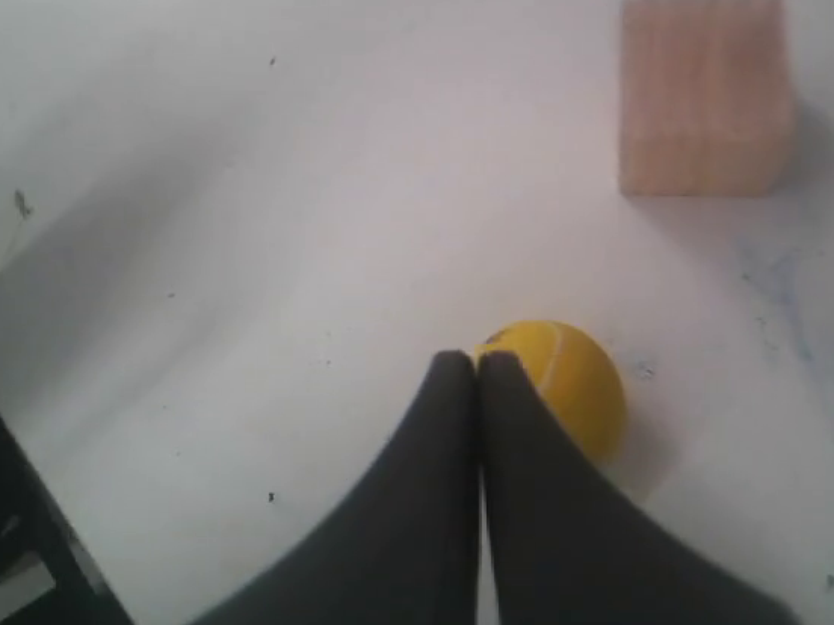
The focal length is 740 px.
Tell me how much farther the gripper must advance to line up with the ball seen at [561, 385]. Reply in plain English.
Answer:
In the pointing direction, the distance still to close between the jaws and the ball seen at [561, 385] is 12.7 centimeters.
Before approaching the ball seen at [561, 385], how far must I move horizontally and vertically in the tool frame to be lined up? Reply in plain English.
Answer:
In the gripper frame, pointing the fingers straight at the ball seen at [561, 385] calls for a shift of 3.7 centimeters right and 6.8 centimeters down.
